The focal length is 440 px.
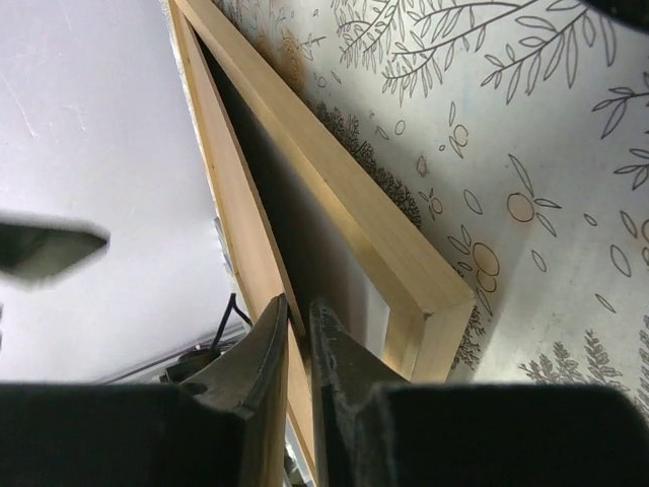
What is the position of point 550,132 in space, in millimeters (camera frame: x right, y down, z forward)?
(50, -25, 100)

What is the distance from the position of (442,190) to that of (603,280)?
55mm

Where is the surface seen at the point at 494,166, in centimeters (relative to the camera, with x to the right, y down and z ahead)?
(4.5, -2.0, 11.8)

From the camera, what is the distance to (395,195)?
170 millimetres

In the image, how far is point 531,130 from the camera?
0.104 meters

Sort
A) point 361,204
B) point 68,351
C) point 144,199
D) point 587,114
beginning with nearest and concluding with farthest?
1. point 587,114
2. point 361,204
3. point 144,199
4. point 68,351

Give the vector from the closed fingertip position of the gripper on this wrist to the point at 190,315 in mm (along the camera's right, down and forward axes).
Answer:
(-270, 128, 744)

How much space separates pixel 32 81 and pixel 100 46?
0.328 ft

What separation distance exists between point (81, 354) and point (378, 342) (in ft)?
2.827

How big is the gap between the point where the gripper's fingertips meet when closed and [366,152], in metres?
0.069

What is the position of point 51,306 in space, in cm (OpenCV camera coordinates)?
(-47.8, 11.1, 73.7)

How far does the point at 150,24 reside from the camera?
0.581m

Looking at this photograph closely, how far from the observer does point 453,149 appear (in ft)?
0.428

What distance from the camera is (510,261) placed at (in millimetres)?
125

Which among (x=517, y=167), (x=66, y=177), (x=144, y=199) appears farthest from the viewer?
(x=144, y=199)

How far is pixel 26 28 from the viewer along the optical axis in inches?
20.60

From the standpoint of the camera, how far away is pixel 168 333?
891 millimetres

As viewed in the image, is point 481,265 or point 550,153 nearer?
point 550,153

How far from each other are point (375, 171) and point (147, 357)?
85.9 centimetres

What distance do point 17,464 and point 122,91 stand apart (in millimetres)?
682

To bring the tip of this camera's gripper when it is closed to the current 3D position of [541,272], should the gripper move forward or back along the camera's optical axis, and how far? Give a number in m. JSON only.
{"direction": "back", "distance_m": 0.033}

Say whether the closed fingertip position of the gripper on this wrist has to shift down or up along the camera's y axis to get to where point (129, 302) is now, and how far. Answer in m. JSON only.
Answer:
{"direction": "down", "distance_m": 0.092}

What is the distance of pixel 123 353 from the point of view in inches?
33.97

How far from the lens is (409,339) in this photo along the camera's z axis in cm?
11.5

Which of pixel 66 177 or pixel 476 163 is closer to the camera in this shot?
pixel 476 163

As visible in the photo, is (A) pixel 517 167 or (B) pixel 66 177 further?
(B) pixel 66 177
